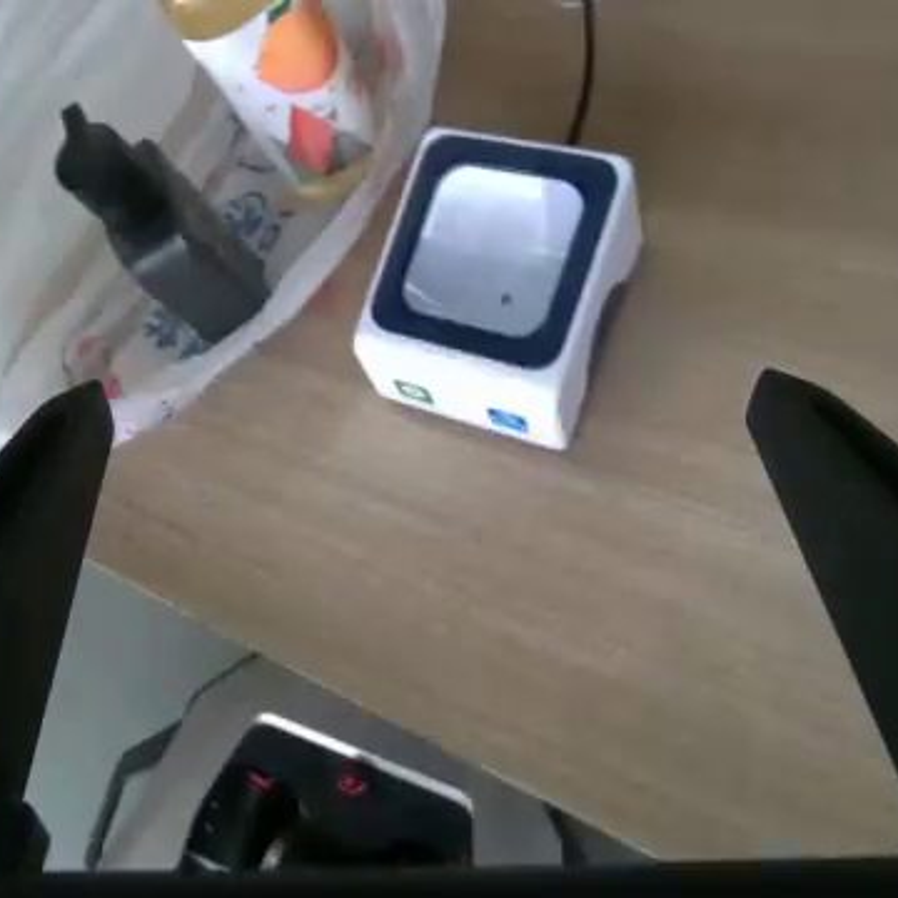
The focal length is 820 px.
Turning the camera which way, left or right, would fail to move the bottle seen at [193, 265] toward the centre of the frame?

Right

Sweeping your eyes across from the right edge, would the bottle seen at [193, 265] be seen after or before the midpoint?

After

